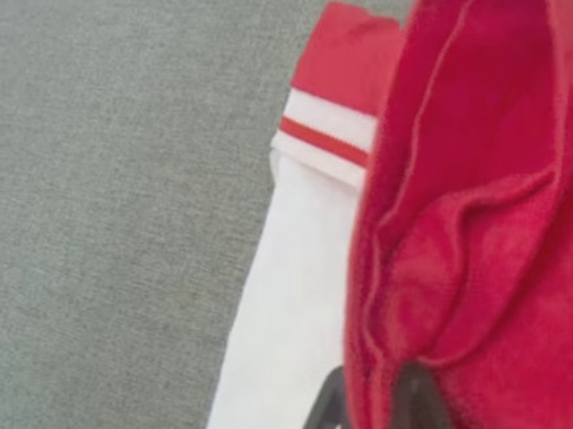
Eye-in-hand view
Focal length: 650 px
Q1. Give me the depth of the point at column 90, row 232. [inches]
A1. 9.3 in

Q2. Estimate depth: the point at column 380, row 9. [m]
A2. 0.206 m

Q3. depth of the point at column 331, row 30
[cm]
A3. 17.0 cm

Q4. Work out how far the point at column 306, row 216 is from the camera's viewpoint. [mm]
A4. 159 mm

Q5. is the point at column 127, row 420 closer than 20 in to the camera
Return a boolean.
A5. True

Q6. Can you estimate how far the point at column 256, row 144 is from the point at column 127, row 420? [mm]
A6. 91 mm

